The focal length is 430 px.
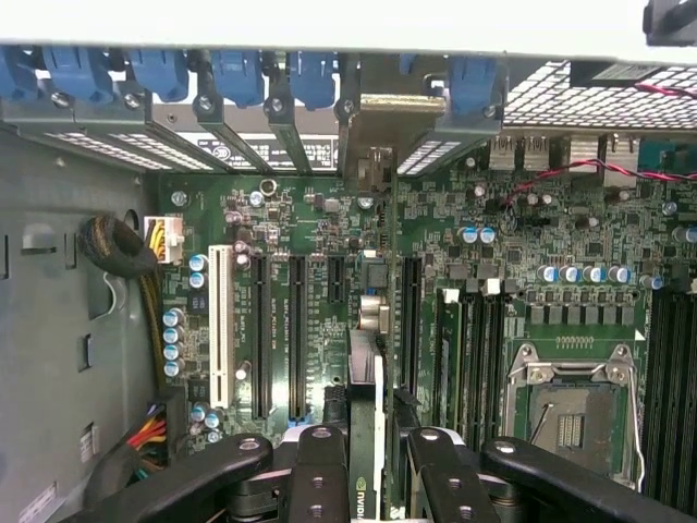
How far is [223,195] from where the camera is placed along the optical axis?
0.756ft

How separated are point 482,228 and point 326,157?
0.094 m

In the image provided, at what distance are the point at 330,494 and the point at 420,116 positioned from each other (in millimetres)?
96

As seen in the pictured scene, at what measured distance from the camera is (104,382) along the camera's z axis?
0.191 m

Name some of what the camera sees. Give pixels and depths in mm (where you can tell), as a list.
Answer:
- blue latches [229, 71]: 108 mm
- gpu [371, 327]
- motherboard [327, 219]: 233 mm

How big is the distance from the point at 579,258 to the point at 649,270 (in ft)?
0.136

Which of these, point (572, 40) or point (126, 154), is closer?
point (572, 40)

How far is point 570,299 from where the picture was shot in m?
0.240

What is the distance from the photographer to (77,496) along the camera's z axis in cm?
17.1

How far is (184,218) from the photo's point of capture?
23.1 cm

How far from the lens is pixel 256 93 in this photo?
0.370 ft

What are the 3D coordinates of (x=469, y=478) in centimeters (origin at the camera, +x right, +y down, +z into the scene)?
(2.4, 4.2, 8.4)

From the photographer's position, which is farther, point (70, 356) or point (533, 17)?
point (70, 356)

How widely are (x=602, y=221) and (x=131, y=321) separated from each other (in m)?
0.258

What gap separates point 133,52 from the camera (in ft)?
0.358

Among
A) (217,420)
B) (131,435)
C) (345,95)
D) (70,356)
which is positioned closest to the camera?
(345,95)

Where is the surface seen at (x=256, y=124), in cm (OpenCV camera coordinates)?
(-2.9, -4.5, 13.4)

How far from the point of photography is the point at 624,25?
0.083 meters
